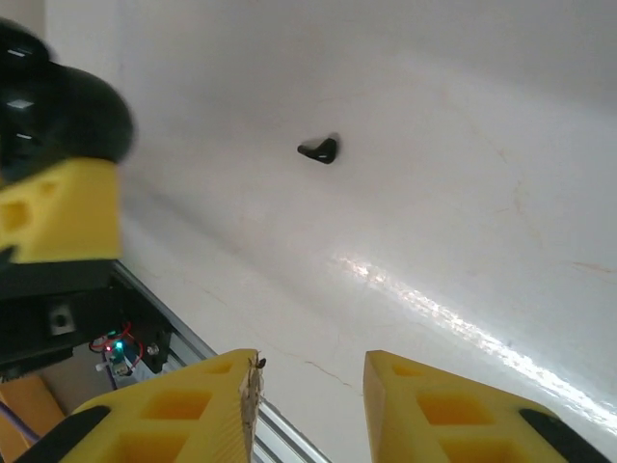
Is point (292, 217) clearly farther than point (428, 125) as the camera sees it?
Yes

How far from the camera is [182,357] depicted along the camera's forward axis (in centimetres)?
40.1

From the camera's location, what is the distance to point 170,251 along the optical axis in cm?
38.4

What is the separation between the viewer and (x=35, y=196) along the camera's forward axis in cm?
11.9

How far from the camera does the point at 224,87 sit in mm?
302

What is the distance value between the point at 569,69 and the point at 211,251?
28.3cm

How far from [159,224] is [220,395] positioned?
0.351 metres

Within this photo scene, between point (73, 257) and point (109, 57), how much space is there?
35.9 cm

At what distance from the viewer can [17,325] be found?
0.499ft

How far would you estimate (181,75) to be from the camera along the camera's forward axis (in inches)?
13.09

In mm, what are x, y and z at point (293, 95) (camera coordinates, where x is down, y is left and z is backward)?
(-94, 8, -262)

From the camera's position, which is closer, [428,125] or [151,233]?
[428,125]

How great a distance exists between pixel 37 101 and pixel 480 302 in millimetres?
212

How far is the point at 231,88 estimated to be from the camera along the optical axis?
0.975 ft

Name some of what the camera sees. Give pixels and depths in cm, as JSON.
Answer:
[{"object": "black earbud", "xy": [318, 149], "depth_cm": 24.4}]

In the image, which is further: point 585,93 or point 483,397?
point 585,93

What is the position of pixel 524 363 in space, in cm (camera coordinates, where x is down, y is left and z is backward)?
(7.0, -11.5, -19.6)

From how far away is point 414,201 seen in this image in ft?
0.724
